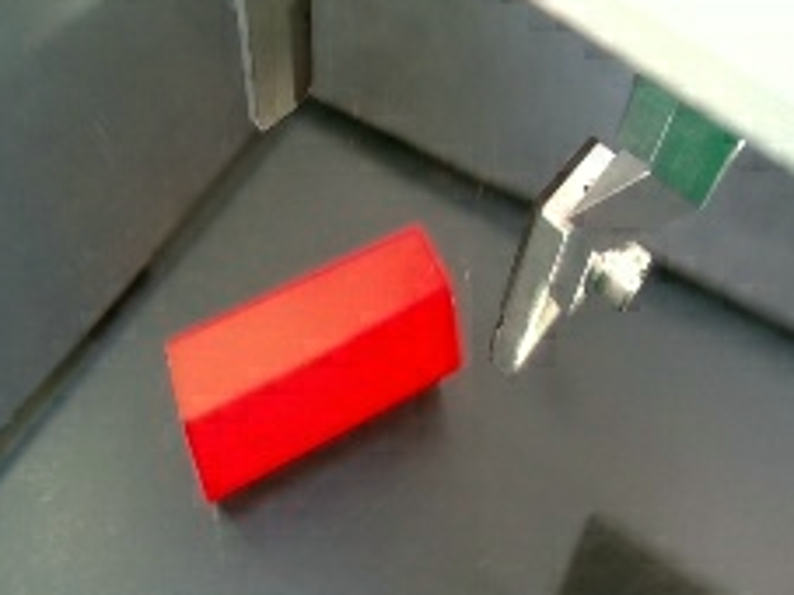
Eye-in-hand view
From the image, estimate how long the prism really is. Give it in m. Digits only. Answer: 0.101
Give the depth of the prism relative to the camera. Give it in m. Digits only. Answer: 0.188
